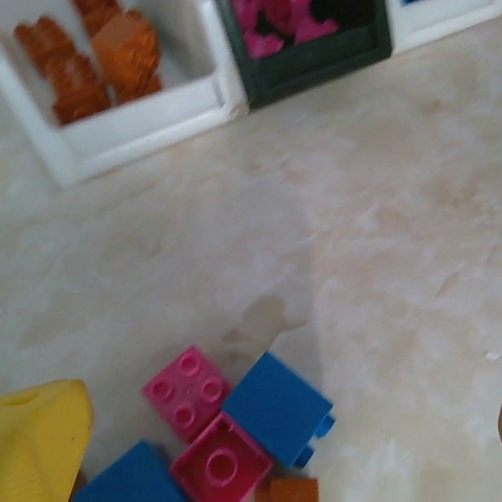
If the small orange plastic brick at (306,485) and the brown lego at (44,41) were packed in a box in reverse order from how the photo shows them, which side would the small orange plastic brick at (306,485) be on, left or right?
Left
Would shifting the blue plastic brick at (274,405) a little to the left in the picture bring it closer to the brown lego at (44,41) there?
Yes
In pixel coordinates with the origin at the top-left and y increasing downward, which has the larger y value: the small orange plastic brick at (306,485) or the blue plastic brick at (274,405)?
The small orange plastic brick
